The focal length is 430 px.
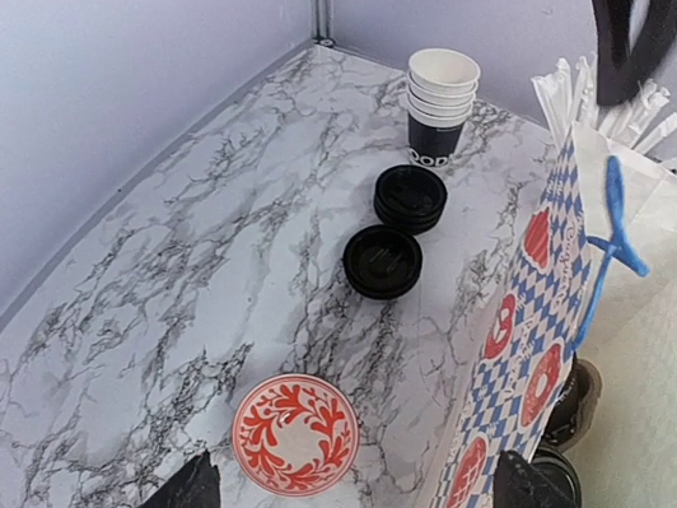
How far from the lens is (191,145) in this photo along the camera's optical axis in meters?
0.655

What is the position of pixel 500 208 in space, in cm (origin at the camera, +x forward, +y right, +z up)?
(56.2, 22.3, 6.3)

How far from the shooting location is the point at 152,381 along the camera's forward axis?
44.5 cm

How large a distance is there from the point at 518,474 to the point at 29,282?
667mm

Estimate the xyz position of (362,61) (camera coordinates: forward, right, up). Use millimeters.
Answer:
(769, 44, 369)

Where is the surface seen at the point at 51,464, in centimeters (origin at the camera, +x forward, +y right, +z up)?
(38.5, -33.8, -24.4)

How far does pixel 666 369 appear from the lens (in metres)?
0.274

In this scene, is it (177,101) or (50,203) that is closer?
(50,203)

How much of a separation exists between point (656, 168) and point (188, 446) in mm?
485

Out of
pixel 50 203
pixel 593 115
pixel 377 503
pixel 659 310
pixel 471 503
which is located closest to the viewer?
pixel 471 503

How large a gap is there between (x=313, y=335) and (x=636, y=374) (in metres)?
0.339

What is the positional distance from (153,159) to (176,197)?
0.353ft

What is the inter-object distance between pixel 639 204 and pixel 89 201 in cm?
68.3

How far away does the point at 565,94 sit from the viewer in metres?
0.408

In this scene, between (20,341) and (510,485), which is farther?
(20,341)

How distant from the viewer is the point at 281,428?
15.78 inches

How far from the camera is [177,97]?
0.641 m

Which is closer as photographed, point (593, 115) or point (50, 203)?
point (593, 115)

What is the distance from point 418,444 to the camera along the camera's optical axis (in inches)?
15.75

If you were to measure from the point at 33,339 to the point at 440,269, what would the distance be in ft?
1.791

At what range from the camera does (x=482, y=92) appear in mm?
761

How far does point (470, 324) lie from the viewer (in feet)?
1.545

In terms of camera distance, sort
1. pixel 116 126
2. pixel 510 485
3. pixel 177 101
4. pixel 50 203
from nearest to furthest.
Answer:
pixel 510 485
pixel 50 203
pixel 116 126
pixel 177 101
